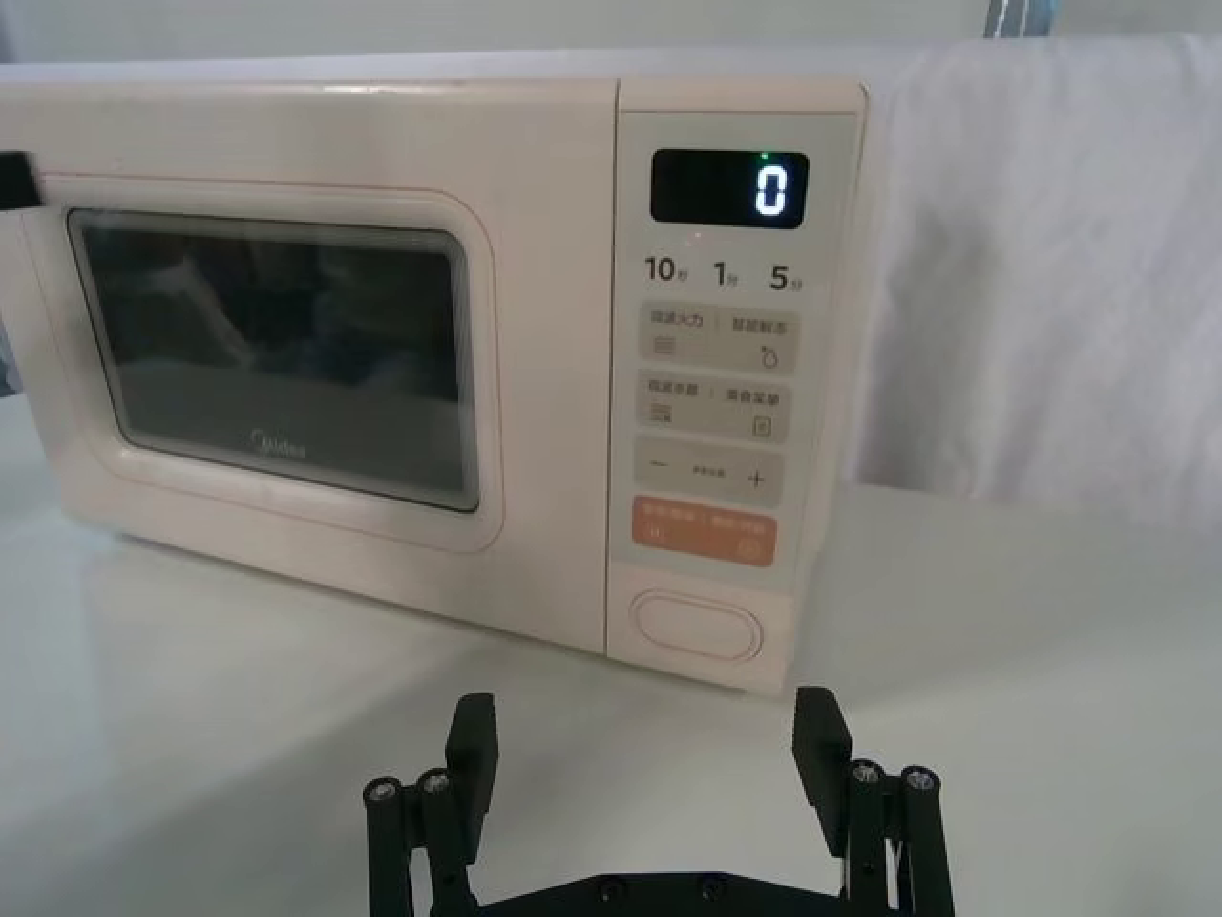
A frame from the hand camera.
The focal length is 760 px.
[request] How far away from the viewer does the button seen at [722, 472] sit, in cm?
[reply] ~29.4 cm.
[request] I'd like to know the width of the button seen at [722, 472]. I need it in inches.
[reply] ~0.8 in.
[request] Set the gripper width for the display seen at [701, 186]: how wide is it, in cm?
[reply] ~2.3 cm.
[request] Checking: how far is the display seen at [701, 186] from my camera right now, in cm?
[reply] ~25.7 cm.
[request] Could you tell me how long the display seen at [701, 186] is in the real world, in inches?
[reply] ~2.0 in.
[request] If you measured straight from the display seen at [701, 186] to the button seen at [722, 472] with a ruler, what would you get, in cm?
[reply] ~10.6 cm.
